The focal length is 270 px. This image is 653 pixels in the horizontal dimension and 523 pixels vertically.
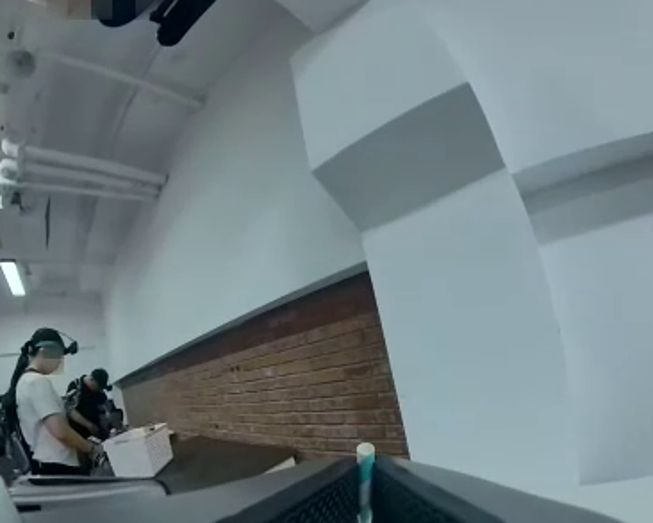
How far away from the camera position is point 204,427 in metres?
1.647

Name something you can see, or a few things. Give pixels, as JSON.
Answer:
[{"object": "straw", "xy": [364, 518]}]

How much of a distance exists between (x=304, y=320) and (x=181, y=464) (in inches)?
40.44

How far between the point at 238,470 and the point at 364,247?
106.3 centimetres

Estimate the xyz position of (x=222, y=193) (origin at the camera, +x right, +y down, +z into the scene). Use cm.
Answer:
(-54.9, -36.5, 143.0)

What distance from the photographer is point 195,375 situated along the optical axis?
175.3 centimetres

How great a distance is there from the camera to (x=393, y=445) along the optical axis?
0.760 meters

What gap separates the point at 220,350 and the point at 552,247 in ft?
5.447

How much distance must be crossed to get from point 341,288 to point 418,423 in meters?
0.559

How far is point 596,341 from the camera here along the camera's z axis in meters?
0.441

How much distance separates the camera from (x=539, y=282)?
43.5cm

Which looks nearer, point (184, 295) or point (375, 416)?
point (375, 416)

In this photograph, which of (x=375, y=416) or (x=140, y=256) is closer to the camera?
(x=375, y=416)

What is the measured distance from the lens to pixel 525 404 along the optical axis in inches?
15.77

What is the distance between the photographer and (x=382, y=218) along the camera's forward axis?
69.5cm

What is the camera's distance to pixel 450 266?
56.5 cm

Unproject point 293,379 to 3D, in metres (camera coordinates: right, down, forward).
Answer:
(-0.156, 0.509, 1.107)

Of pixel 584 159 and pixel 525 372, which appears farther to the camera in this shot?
pixel 584 159
